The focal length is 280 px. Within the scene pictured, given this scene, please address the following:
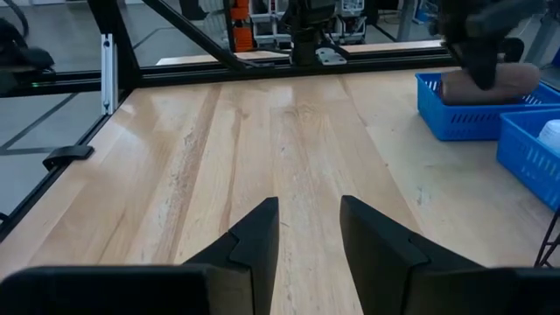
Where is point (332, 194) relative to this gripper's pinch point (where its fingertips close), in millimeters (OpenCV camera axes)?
(46, 23, 206)

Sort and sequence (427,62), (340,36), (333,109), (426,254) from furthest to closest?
(340,36)
(427,62)
(333,109)
(426,254)

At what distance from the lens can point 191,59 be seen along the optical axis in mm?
689

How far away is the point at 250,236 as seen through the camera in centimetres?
7.1

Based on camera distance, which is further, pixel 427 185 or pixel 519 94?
pixel 519 94

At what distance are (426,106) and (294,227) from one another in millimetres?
283

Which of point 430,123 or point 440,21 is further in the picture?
point 430,123

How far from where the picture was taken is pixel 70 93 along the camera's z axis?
585 mm

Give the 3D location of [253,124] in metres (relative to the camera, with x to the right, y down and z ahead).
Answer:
(-0.045, -0.053, 0.445)

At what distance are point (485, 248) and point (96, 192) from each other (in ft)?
1.376

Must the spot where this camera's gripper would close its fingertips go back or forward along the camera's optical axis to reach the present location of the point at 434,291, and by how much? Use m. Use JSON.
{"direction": "back", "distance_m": 0.059}

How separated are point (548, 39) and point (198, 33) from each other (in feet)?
10.212

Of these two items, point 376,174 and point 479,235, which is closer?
point 479,235

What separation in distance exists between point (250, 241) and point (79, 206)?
0.339 m

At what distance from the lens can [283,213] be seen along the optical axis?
0.297 metres

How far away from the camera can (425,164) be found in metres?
0.348

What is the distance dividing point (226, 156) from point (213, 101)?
0.580ft

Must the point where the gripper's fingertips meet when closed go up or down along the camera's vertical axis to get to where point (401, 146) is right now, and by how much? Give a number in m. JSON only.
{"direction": "up", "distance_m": 0.034}

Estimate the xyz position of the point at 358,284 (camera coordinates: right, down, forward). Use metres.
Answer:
(0.024, 0.039, 0.086)

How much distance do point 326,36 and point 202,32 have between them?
25.0 cm

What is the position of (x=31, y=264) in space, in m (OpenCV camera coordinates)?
(-0.235, 0.100, 0.262)

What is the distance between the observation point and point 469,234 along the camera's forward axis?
0.265m

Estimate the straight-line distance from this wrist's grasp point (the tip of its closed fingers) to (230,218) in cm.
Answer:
20.2

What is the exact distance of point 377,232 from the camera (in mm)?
73

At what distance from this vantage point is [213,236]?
10.93 inches

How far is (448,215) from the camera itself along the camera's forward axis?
0.928ft

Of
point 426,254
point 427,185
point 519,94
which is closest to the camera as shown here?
point 426,254
